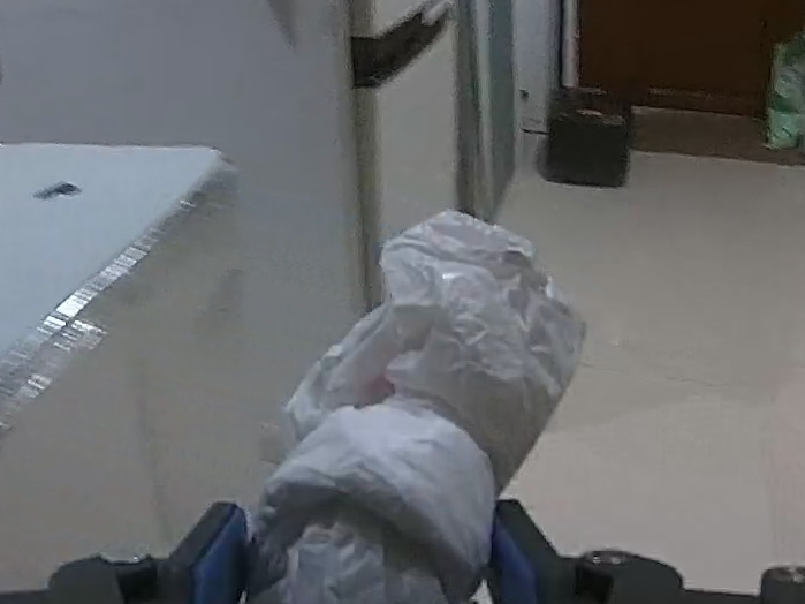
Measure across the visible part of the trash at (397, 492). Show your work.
Real size ≈ 3.4 cm
Edges: (284, 459), (492, 521)
Apparent size = √((492 − 284)² + (521 − 459)²) = 217 px
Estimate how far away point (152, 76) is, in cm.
116.3
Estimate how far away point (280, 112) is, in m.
1.143
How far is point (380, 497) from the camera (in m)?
0.124
